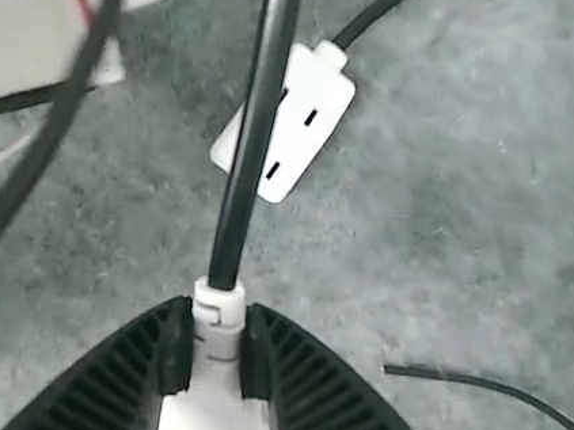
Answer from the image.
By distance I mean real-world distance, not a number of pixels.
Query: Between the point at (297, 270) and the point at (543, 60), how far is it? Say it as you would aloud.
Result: Five inches.
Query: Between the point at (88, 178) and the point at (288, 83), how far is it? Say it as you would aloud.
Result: Three inches.
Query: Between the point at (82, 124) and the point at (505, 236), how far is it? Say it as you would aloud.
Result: Six inches.
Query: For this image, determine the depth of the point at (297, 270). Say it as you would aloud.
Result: Nine inches.
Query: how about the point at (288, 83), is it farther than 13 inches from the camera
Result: No.
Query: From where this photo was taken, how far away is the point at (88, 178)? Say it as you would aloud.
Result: Nine inches.
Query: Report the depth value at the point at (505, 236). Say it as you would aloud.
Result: Nine inches.
